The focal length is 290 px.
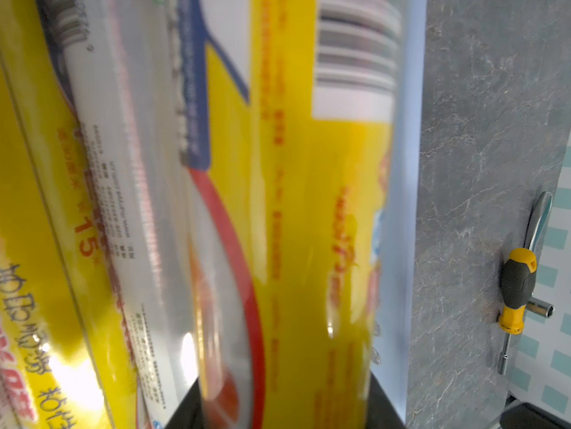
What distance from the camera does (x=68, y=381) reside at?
0.322ft

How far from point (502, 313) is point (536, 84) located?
0.258 metres

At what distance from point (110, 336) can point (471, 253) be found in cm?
34.0

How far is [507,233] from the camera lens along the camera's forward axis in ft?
1.171

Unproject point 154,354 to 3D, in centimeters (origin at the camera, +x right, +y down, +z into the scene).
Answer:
(-4.9, 4.9, 10.8)

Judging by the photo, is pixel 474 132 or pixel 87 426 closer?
pixel 87 426

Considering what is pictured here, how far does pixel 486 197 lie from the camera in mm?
315

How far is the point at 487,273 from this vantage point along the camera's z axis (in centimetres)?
34.8

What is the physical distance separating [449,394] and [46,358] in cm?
41.3

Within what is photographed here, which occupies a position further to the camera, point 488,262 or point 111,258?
point 488,262

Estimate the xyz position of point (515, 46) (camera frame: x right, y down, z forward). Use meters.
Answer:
(0.225, -0.154, 0.295)

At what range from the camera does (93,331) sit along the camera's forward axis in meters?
0.101

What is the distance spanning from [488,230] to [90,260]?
0.374 meters

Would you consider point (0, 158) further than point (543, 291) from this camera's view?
No

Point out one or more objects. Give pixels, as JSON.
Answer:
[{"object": "yellow plastic wrap roll", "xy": [312, 239]}]

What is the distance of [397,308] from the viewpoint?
130 millimetres

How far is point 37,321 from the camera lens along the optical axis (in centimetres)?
9.1

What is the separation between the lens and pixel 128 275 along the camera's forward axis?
0.102m
